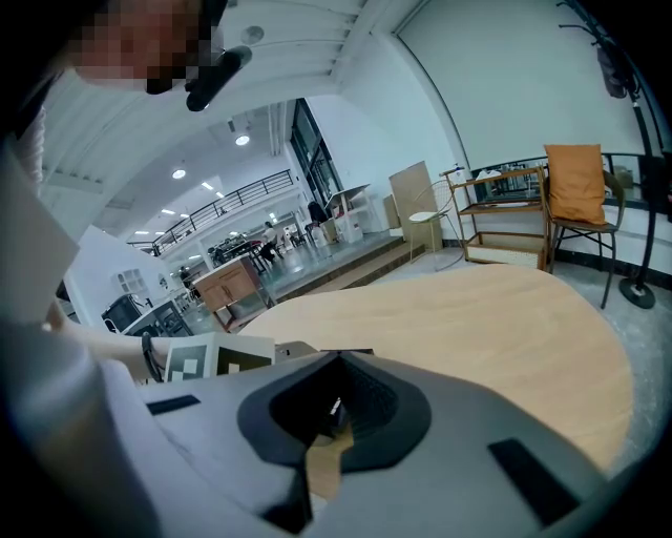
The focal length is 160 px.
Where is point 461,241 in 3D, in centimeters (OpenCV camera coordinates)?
(131.4, -34.7, 143.6)

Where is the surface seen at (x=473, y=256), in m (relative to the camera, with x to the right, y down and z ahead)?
(1.164, -0.144, 1.133)

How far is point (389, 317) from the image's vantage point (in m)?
0.356

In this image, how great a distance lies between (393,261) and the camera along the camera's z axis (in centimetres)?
167.0

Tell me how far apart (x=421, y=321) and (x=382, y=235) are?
2.220 meters

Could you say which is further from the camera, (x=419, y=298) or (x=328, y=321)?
(x=328, y=321)

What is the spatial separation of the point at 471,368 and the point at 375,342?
0.592 ft

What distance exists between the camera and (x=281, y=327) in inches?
20.08

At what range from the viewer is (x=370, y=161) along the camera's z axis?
2096 millimetres

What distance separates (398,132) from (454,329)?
7.058 ft

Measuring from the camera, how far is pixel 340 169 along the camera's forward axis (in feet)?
9.606

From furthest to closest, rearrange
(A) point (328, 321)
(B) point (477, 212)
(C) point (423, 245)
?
(C) point (423, 245) > (B) point (477, 212) > (A) point (328, 321)

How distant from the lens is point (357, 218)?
8.007ft

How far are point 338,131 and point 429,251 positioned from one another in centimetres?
262.8

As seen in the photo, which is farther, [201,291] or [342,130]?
[342,130]

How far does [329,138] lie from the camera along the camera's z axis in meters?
2.680

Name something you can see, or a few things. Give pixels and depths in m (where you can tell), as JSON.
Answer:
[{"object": "table", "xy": [471, 316], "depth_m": 0.246}, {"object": "wooden shelf", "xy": [503, 215]}]

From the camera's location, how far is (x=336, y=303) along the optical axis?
52.2 centimetres
